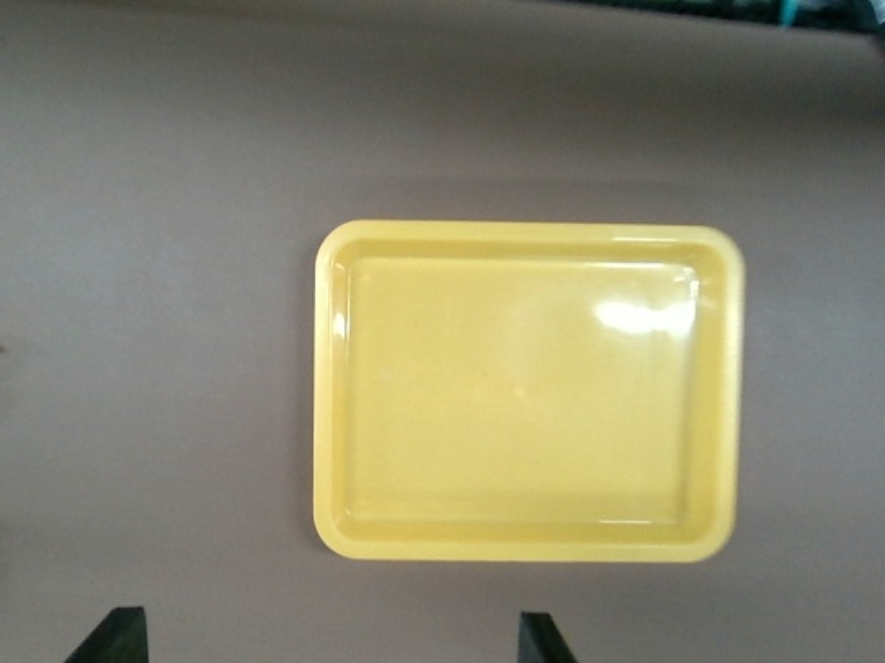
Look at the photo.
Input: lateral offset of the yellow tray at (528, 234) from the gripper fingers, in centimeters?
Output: 12.8 right
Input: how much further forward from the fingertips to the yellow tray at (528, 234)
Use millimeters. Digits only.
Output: 345
